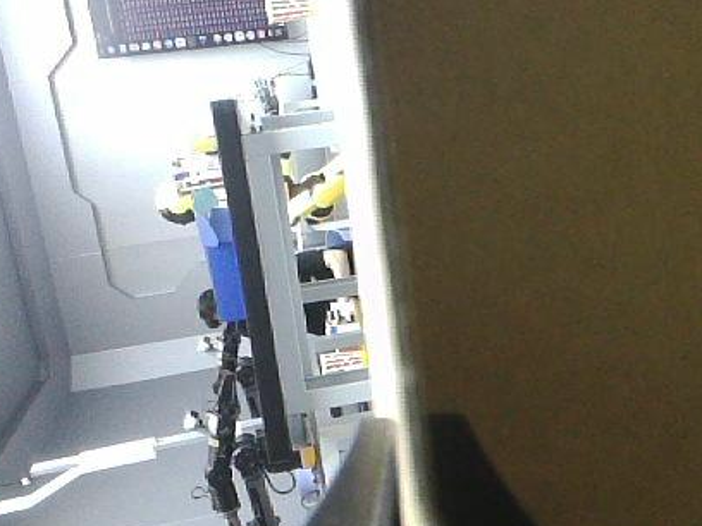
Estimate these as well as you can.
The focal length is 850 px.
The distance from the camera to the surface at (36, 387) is 5.18 m.
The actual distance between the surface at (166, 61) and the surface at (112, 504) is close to 2.46 m.
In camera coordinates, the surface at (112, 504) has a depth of 4.60 m.
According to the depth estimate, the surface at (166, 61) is 4.94 m from the camera.
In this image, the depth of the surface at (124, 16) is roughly 4.81 m.
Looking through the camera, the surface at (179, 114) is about 5.02 m away.
